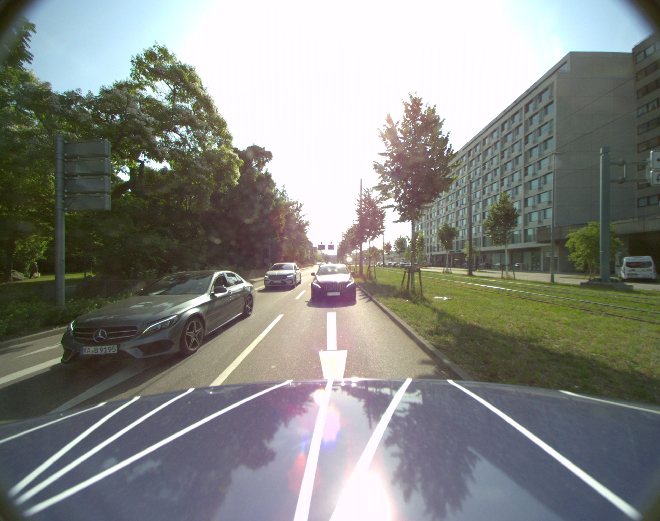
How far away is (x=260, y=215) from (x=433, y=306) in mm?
19371

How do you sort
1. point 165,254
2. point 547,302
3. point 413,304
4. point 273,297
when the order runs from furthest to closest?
point 165,254
point 273,297
point 547,302
point 413,304

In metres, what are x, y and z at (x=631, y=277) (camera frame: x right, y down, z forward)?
(27.33, 1.29, 21.10)

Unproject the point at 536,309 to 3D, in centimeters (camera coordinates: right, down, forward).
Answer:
(658, 149, 745)

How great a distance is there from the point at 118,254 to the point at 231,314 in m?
10.3

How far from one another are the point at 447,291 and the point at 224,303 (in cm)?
1040

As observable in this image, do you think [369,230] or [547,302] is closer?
[547,302]

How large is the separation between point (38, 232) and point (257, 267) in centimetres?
1674

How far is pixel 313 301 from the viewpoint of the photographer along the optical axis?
9.20 meters

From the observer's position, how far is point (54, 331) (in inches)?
232

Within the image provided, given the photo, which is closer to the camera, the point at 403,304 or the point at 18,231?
the point at 403,304

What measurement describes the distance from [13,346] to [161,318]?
13.4 feet

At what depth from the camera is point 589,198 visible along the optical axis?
36.0m

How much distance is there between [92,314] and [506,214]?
24.5 meters

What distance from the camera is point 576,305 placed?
26.4 ft

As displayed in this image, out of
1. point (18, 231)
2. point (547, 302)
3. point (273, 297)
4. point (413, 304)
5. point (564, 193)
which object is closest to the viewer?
point (413, 304)

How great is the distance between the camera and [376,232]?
18.1m

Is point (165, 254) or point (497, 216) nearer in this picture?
point (165, 254)

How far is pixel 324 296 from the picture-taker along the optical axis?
28.9ft

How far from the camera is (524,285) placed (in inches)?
568

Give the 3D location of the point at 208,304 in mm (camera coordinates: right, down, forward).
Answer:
(-2522, 849, 4767)

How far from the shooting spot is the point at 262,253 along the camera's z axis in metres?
27.8

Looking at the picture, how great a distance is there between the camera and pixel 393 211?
31.0 ft
